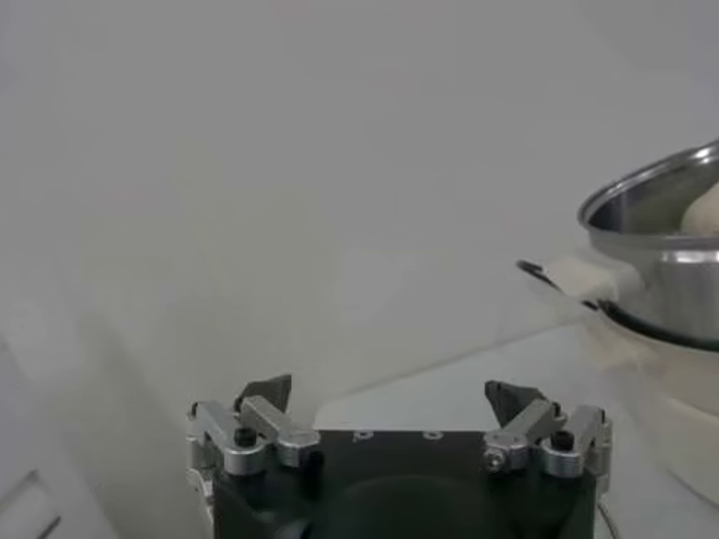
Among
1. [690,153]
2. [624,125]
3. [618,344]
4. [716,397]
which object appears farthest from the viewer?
[624,125]

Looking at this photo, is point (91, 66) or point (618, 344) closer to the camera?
point (618, 344)

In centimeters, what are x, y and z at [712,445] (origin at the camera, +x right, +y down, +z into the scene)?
(23.0, 11.5, 30.8)

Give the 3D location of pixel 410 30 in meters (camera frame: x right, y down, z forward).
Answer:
(0.063, -0.296, 0.599)

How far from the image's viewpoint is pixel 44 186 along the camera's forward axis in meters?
0.64

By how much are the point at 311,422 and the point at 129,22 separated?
58.1cm

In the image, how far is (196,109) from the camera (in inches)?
24.38

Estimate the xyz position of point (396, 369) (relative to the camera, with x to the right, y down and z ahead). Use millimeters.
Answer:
(53, 144, 694)

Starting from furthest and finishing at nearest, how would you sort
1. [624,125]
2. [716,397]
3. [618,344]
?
1. [624,125]
2. [618,344]
3. [716,397]

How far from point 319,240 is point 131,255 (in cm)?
25.8

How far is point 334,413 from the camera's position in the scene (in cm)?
67.2

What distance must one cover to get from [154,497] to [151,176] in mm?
484

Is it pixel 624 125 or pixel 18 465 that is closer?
pixel 18 465

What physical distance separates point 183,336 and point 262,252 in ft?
0.55

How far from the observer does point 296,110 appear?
0.62 meters

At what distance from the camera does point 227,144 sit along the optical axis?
628 millimetres

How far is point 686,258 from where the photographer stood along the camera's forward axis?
27.1 cm

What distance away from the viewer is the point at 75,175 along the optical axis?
24.96 inches

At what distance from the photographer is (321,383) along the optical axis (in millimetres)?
698

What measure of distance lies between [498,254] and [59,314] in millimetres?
615

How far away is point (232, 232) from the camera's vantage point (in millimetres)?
652

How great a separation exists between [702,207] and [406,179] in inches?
13.01
